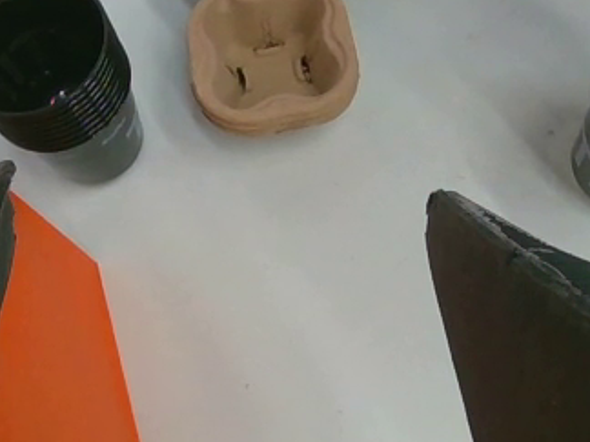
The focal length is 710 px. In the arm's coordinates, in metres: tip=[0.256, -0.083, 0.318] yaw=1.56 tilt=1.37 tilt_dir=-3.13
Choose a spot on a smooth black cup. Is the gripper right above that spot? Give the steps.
Smooth black cup: pixel (39, 57)
Spot straight below the gripper: (297, 396)
Gap right in the image ≈ -0.142 m
Gap up in the image ≈ 0.187 m
Image right, in the arm's axes = (cos(yaw), sin(yaw)) = (cos(1.56), sin(1.56)) = (0.011, 1.000)
Image up, in the arm's axes = (-sin(yaw), cos(yaw)) = (-1.000, 0.011)
Move = gap right × image right + gap up × image up = -0.142 × (0.011, 1.000) + 0.187 × (-1.000, 0.011) = (-0.189, -0.140) m
Goal = tip + move = (0.256, -0.083) + (-0.189, -0.140) = (0.067, -0.223) m
Length of the move = √((-0.189)² + (-0.140)²) = 0.235 m
Lined up (within 0.02 m)? 0.235 ≥ 0.02, so no
